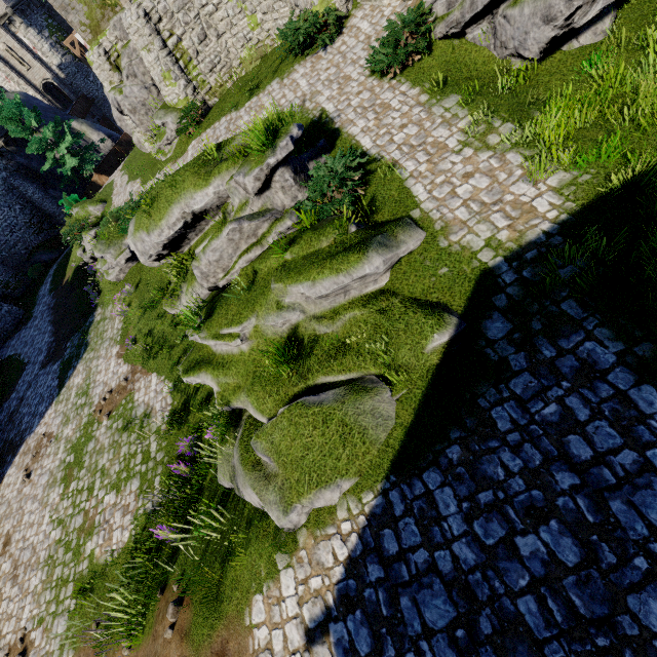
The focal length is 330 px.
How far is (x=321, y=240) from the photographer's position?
7188mm

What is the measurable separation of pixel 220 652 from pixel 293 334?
17.8 ft

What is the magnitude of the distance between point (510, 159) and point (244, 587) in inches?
364

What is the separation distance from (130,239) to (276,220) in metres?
8.17

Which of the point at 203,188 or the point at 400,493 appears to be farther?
the point at 203,188

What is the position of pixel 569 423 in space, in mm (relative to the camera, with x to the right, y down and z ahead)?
(3129, 1234, 4270)

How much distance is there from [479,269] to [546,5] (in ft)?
18.5

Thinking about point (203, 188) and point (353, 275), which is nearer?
point (353, 275)

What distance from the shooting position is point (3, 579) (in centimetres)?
1177

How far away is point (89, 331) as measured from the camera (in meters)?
18.4

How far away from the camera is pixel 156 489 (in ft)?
33.1

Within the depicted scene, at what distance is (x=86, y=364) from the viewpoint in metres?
16.5

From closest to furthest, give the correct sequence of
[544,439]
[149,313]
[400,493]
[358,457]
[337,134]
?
[544,439] < [400,493] < [358,457] < [337,134] < [149,313]

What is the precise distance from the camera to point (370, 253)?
612 centimetres

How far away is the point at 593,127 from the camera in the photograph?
6117 millimetres

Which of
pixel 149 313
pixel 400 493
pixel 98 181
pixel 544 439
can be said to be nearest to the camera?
pixel 544 439

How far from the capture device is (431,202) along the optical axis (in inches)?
277

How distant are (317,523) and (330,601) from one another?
980mm

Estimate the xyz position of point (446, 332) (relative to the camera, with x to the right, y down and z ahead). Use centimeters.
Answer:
(196, 6, 548)

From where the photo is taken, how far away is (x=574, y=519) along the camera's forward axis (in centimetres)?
381

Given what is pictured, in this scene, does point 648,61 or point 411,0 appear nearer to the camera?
point 648,61

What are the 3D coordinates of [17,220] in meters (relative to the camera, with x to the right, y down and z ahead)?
(-29.56, -10.31, 31.27)

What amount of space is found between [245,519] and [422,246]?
6.41 m
